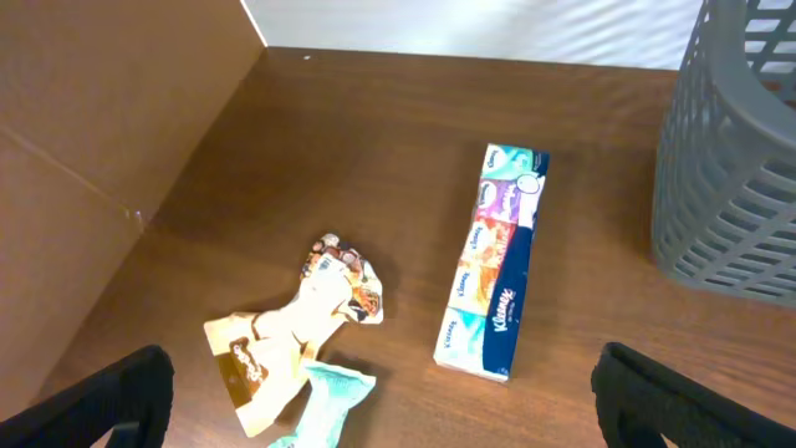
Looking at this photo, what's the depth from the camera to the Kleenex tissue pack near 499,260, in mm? It's about 427 mm away.
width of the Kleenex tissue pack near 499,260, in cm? Roughly 6.9 cm.
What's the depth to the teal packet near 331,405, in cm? Approximately 42.2 cm.
